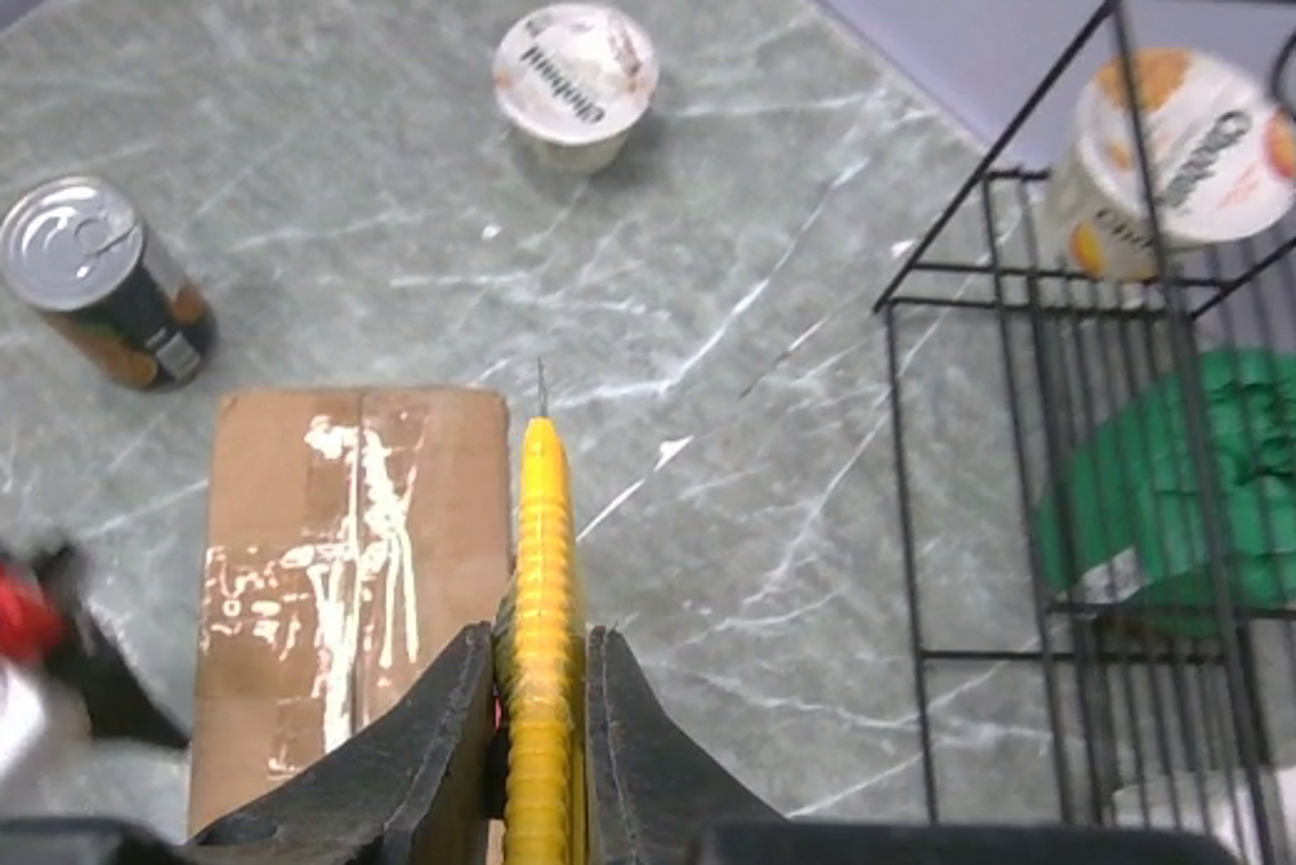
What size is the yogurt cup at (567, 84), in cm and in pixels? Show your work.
True size ≈ 9.8 cm
Endpoints: (529, 143), (617, 10)
Size in the image = sqrt((617 - 529)^2 + (143 - 10)^2) = 159 px
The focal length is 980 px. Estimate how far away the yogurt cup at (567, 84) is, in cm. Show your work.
Depth = focal length * true size / size in the image = 980 * 9.8 / 159 = 60.4 cm
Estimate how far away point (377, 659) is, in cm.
31.7
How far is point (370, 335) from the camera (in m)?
0.585
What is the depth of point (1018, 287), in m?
0.599
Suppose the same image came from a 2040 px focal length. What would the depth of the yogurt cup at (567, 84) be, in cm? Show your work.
Depth = focal length * true size / size in the image = 2040 * 9.8 / 159 = 125.7 cm
